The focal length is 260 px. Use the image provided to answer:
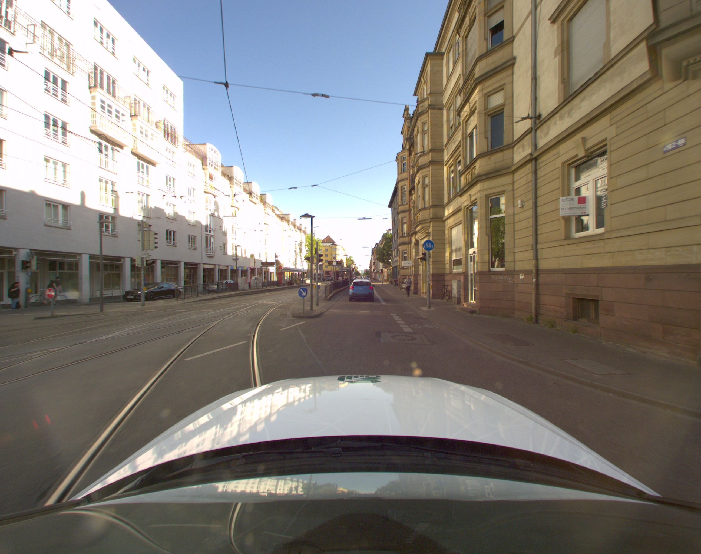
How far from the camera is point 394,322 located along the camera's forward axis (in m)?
8.14

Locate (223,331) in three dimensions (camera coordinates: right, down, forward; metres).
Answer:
(-3.33, 1.41, 6.63)

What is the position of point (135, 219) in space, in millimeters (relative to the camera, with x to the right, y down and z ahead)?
(-19199, -4787, 22852)

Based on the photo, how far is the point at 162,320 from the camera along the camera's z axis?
8806mm

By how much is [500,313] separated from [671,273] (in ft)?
16.1

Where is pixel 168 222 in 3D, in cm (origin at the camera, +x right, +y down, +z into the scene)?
(-1908, -530, 2682)

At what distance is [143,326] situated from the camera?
25.3 ft

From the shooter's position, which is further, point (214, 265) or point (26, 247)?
point (214, 265)

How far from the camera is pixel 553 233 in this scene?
7925 mm

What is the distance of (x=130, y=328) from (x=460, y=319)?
9.86 m

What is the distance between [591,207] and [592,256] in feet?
4.35

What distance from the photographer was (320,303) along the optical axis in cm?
1431

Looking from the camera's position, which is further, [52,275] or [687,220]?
[52,275]

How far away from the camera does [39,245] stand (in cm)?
1611

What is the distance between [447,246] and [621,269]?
39.7 feet

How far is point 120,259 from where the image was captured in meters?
21.9

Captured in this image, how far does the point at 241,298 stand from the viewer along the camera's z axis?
19929 mm

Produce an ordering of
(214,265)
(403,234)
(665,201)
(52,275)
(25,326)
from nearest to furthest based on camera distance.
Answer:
1. (665,201)
2. (25,326)
3. (52,275)
4. (403,234)
5. (214,265)

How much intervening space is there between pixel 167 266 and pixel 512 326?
35.4 m

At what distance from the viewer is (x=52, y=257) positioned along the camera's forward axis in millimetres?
19380

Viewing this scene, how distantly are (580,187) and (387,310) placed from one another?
775 cm

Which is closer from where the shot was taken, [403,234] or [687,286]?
[687,286]

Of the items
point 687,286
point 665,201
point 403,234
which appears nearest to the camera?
point 687,286
